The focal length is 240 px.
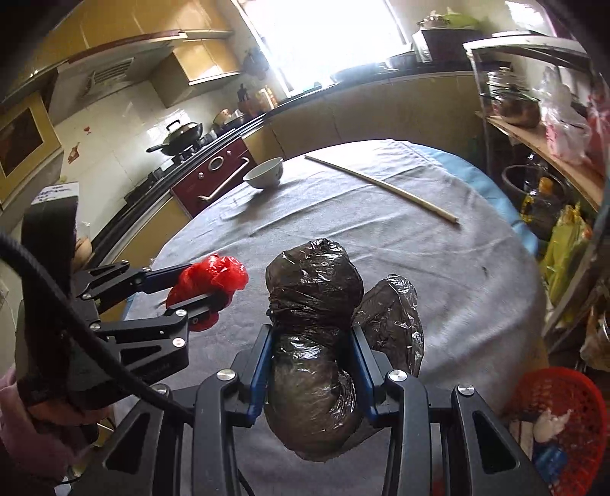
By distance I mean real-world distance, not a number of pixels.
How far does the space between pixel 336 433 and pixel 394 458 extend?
0.043 metres

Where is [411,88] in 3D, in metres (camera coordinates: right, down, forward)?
(0.602, -1.050, 0.965)

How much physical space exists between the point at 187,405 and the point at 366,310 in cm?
10.6

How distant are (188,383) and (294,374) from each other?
9.68 inches

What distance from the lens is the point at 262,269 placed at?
354 millimetres

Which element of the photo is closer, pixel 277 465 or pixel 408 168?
pixel 277 465

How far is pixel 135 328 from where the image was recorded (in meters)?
0.110

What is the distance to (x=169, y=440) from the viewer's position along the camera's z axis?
4.7 centimetres

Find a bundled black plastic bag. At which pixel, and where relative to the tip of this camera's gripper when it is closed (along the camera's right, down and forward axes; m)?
[315, 332], offset (0.002, -0.007, -0.023)

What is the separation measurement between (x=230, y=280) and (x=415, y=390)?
0.147 meters

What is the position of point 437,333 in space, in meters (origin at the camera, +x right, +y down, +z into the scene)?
(0.114, 0.057, 0.179)

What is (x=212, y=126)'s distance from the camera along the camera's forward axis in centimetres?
162.7

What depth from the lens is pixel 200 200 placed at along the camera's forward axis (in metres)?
0.910

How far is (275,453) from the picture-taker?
0.525 ft

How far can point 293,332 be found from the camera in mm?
109

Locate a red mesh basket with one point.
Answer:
(561,416)

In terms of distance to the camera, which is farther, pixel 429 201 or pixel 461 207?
pixel 429 201

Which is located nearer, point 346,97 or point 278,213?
point 278,213

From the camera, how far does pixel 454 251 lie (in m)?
0.230
